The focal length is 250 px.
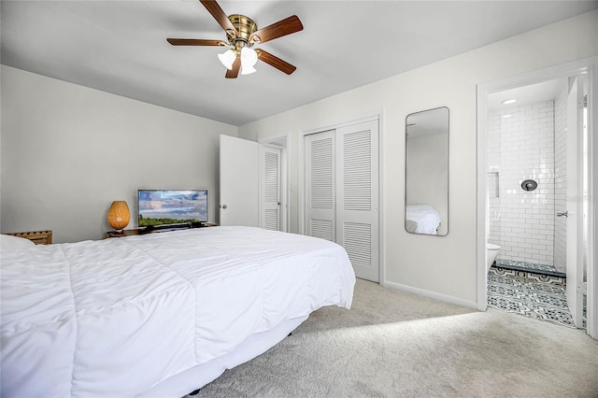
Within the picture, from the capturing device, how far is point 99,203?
337 centimetres

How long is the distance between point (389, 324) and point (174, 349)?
5.83 feet

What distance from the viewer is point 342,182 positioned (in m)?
3.60

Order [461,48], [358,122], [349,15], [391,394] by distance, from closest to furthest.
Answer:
[391,394] < [349,15] < [461,48] < [358,122]

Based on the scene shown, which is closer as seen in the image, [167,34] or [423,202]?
[167,34]

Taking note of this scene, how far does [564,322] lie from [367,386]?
2.06m

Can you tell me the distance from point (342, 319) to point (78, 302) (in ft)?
6.21

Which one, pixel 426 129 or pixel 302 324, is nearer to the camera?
pixel 302 324

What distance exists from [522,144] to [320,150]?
3.17 metres

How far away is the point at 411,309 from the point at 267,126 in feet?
11.9

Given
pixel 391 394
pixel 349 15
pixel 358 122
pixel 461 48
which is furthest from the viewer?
pixel 358 122

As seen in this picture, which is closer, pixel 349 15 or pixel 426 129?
pixel 349 15

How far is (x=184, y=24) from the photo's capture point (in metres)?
2.10

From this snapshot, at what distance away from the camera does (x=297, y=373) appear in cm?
153

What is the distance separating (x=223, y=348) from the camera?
3.85 feet

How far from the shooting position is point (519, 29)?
2154 mm

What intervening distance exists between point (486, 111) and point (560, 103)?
6.61ft

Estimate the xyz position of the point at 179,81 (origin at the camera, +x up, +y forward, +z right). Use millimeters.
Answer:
(1478, 3111, -1501)

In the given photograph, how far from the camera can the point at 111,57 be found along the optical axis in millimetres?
2566

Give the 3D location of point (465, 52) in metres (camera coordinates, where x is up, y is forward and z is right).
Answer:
(1.48, 2.50, 1.69)

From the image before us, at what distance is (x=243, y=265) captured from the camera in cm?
137

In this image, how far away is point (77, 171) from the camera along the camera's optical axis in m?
3.19

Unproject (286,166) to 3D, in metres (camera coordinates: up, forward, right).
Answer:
(0.62, 4.76, -0.24)
